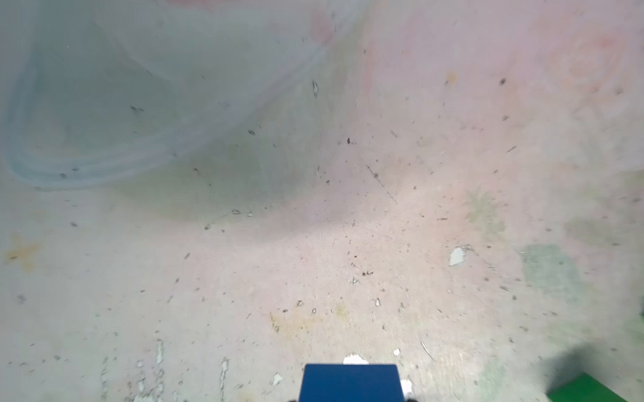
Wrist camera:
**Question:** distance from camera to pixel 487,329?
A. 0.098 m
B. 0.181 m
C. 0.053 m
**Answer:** B

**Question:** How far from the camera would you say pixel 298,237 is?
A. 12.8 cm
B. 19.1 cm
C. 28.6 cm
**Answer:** B

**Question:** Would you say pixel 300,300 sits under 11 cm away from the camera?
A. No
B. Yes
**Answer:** A

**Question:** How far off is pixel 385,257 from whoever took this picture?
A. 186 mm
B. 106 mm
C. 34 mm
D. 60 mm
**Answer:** A

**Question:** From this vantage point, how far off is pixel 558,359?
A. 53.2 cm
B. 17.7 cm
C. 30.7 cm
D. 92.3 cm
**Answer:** B

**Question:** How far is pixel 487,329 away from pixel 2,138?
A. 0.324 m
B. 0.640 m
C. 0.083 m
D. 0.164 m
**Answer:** A

